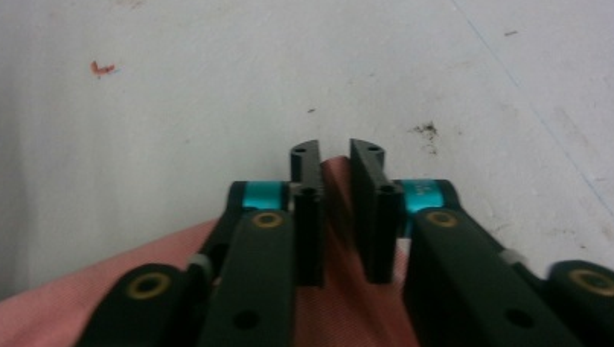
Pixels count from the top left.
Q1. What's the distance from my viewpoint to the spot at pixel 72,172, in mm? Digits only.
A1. 121

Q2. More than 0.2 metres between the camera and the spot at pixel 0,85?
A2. No.

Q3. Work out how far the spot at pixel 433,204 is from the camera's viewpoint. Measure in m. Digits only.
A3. 0.081

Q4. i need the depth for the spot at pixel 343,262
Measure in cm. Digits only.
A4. 9.0

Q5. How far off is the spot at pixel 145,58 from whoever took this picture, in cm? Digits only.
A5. 13.8

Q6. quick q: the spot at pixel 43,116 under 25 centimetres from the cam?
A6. Yes.

